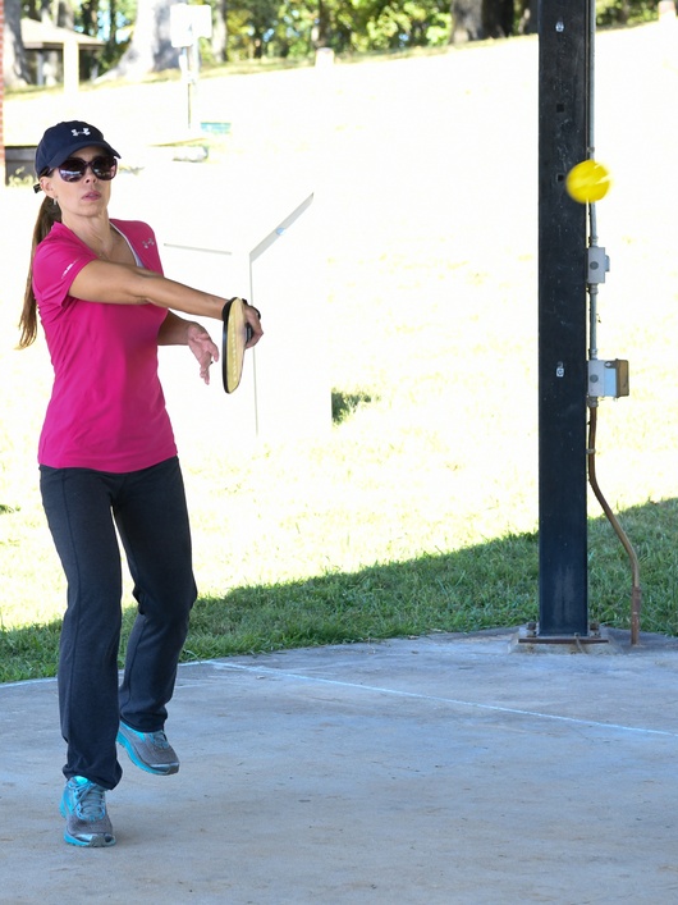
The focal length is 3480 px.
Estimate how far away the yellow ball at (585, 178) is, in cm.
1256.1
